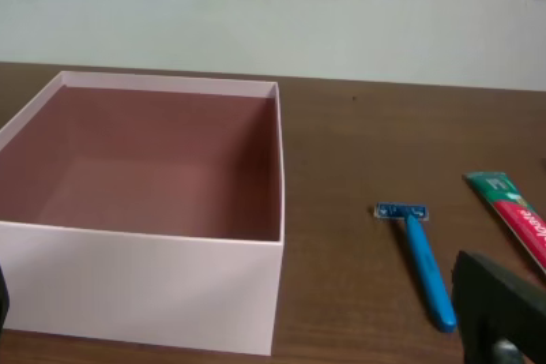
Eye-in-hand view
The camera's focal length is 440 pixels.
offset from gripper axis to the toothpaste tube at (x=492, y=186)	right by 24.2 centimetres, down by 14.6 centimetres
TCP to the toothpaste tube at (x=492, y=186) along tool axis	26.1 centimetres
